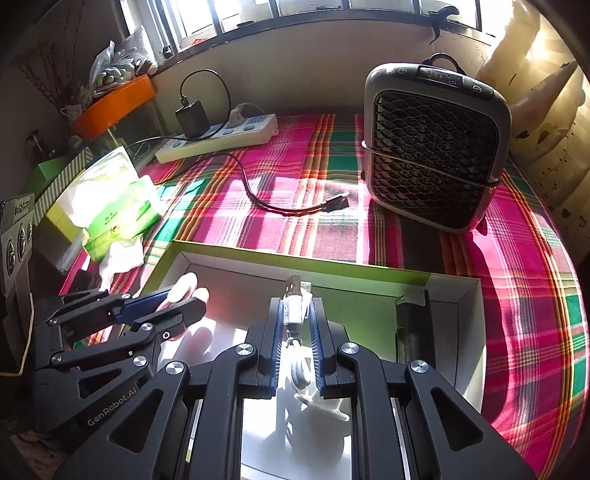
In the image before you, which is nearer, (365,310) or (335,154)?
(365,310)

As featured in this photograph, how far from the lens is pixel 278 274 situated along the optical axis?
0.17m

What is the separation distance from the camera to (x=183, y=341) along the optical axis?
0.16 meters

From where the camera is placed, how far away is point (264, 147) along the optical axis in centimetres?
32.9

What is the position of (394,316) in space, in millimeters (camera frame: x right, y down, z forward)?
(70, 48, 142)

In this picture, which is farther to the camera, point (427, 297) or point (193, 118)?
point (193, 118)

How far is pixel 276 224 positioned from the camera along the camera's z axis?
0.22 metres

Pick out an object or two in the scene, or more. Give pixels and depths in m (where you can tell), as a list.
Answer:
- white USB cable (295, 314)
- green-rimmed white box (332, 264): 0.139 m

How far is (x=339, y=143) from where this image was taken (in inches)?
11.75

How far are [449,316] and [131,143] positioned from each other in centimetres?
69.3

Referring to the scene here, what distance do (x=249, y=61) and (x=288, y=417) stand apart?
0.58 meters

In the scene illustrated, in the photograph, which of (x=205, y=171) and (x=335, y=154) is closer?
(x=335, y=154)

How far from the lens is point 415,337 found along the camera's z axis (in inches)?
4.25

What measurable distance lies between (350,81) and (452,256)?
1.294 ft

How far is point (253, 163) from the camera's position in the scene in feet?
0.98

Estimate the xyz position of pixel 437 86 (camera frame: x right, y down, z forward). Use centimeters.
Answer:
(9.1, -10.1, 9.4)

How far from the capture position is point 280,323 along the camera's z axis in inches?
3.89

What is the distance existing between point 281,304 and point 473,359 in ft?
0.40
